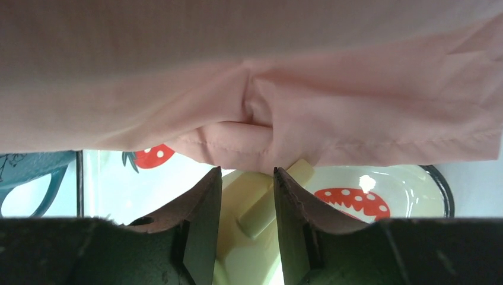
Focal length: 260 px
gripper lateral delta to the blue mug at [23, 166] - 8.1in left
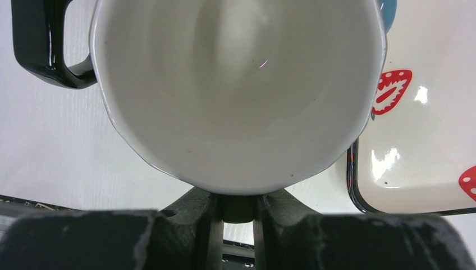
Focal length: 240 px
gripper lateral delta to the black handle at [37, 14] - 2.5in left
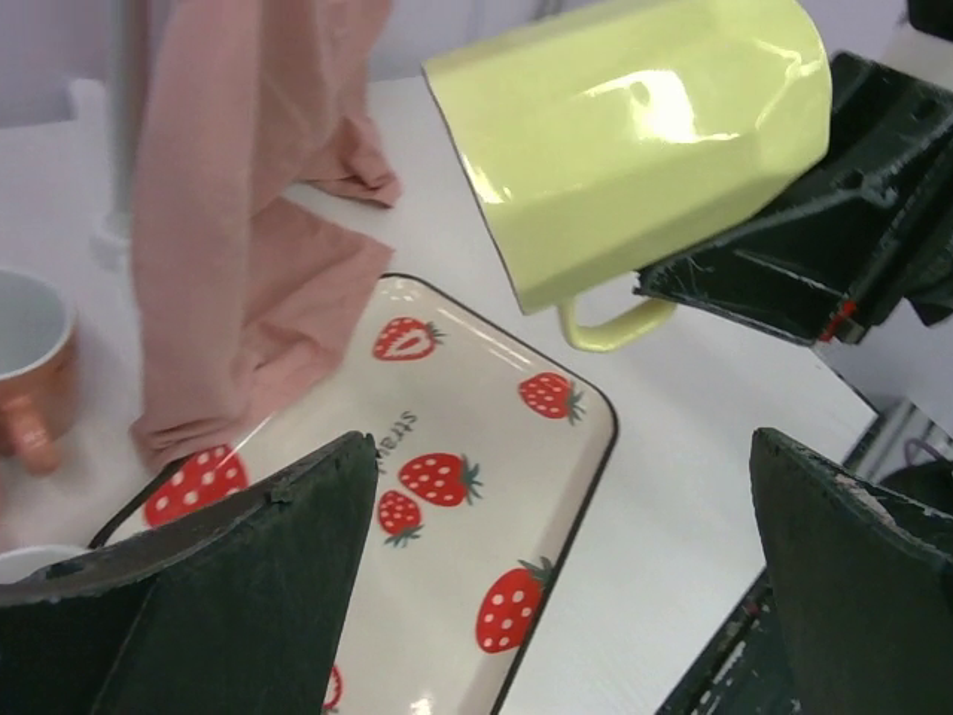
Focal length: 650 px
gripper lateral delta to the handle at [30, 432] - 11.1in left
